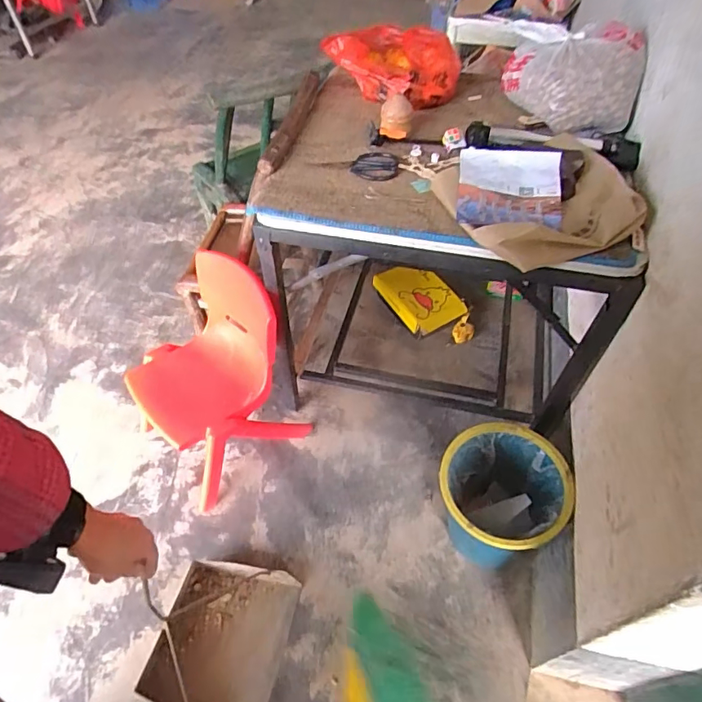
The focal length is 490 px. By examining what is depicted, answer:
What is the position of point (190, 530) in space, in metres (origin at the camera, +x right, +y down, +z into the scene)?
(-0.395, 0.443, 1.210)

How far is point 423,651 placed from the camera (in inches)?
40.30

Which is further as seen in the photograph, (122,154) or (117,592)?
(122,154)

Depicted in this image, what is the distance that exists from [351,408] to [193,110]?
6.584ft

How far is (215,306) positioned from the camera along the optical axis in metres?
1.24

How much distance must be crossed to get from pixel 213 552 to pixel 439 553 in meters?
0.53

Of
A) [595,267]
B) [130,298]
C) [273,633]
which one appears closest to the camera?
[595,267]

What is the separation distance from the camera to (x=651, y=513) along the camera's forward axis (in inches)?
24.39

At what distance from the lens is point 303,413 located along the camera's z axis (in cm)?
144.2

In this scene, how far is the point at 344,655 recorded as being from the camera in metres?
1.02

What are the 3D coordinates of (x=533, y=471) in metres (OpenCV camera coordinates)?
(0.385, 0.254, 1.037)

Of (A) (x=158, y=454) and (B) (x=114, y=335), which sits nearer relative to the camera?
(A) (x=158, y=454)

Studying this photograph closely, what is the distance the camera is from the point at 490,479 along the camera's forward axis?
1.16m

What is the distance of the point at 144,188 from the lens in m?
2.28

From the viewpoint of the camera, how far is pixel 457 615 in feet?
3.52

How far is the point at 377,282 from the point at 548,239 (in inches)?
35.68

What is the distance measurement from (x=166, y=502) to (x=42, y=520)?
3.018ft

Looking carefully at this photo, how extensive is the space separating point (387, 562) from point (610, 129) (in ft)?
3.49

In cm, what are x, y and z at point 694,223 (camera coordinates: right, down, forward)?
(48.1, -17.9, 68.8)

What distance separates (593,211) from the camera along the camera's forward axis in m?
0.81

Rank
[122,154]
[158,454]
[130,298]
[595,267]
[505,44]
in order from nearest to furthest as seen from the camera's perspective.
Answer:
[595,267], [158,454], [130,298], [505,44], [122,154]

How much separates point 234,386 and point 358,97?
2.413 ft

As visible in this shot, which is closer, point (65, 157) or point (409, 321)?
point (409, 321)
